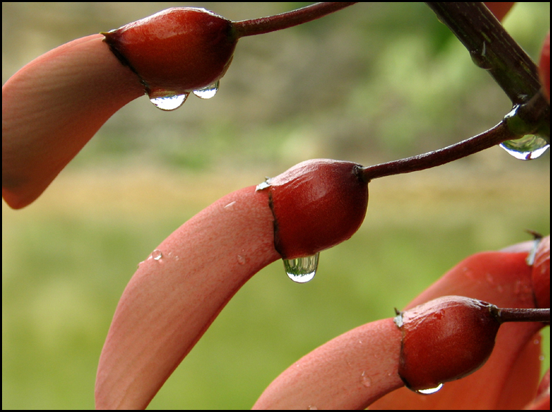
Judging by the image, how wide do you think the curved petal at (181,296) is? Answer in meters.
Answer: 0.010 m
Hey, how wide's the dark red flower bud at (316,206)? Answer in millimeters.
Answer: 10 mm
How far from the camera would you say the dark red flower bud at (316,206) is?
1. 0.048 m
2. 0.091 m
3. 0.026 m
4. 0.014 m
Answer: 2.
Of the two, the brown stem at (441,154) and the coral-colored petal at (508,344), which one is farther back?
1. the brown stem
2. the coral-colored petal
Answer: 2.
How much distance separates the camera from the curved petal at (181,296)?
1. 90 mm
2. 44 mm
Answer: 1.
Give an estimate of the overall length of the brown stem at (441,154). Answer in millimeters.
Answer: 17 mm
